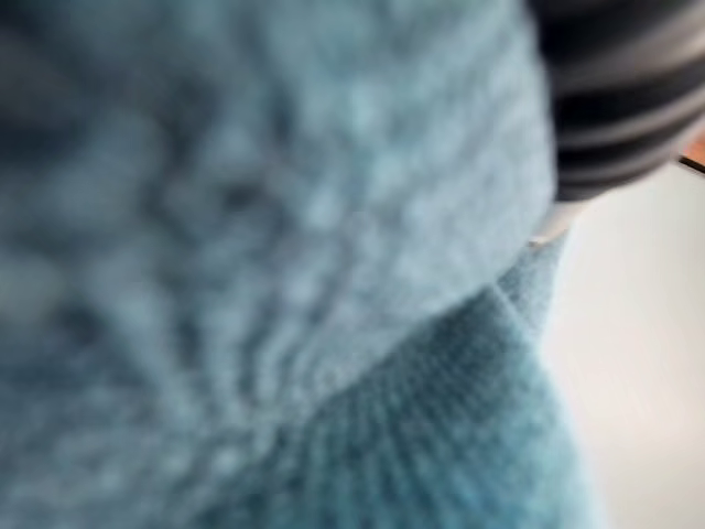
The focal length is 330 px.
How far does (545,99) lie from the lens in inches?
2.59

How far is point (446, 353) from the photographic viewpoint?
0.070m

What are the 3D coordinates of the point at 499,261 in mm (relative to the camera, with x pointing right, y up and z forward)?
(33, 3, 79)

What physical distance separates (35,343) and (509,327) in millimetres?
73

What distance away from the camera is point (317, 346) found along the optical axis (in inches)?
2.39

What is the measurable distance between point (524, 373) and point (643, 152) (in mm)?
69

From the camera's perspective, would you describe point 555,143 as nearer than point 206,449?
No

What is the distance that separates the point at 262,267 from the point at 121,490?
3.1 cm

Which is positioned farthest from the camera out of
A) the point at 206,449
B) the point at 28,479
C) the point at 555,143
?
the point at 555,143

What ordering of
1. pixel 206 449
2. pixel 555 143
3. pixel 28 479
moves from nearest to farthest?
1. pixel 28 479
2. pixel 206 449
3. pixel 555 143

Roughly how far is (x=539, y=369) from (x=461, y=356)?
0.047 ft

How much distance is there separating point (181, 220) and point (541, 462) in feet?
0.195

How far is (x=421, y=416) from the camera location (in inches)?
2.48

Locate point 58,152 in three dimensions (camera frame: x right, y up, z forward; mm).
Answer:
(-30, 12, 32)

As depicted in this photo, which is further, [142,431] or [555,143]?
[555,143]

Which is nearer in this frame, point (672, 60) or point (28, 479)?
point (28, 479)

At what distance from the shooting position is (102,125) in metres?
0.034

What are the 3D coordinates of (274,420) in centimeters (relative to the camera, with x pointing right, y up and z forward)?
(-2.2, -3.6, 8.3)

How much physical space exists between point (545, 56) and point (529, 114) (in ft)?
0.054

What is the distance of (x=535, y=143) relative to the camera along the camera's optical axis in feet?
0.246

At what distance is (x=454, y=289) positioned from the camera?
8.1 cm

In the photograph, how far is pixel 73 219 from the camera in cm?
3.4

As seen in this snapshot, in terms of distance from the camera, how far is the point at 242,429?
64 mm
